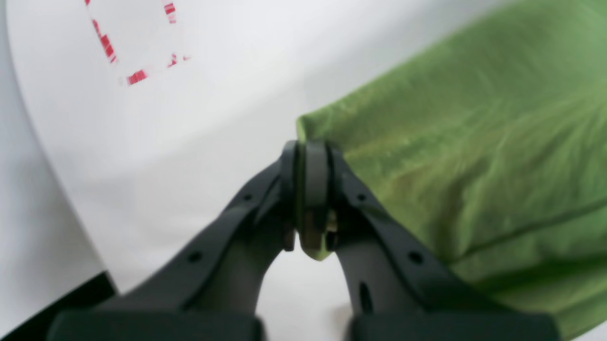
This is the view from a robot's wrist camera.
the camera and the surface at (502, 275) more than 7.2 cm apart?
Yes.
What's the depth to the surface at (64, 115)?
26.7 cm.
I'd like to know which is nearer the camera: the surface at (51, 251) or the surface at (389, 39).
The surface at (389, 39).
Compute the depth of the surface at (309, 66) in camera coordinates.
18.9 cm.
